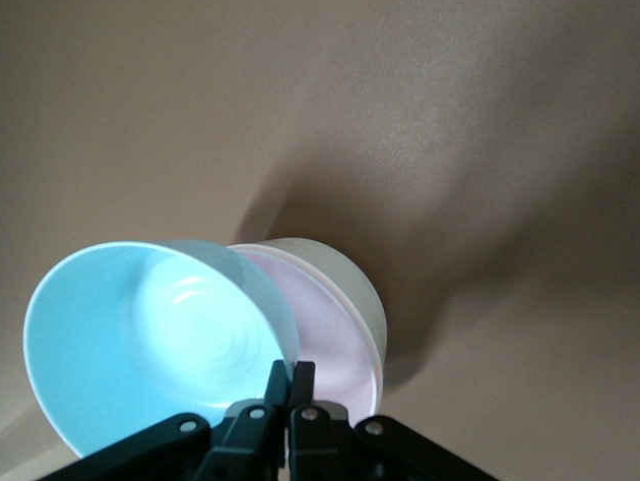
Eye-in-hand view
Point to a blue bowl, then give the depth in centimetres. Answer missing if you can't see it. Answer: (146, 333), 20.0 cm
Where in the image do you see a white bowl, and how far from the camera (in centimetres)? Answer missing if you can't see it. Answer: (344, 269), 20.1 cm
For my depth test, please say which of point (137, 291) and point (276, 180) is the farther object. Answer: point (276, 180)
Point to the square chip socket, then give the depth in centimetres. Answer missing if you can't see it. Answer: missing
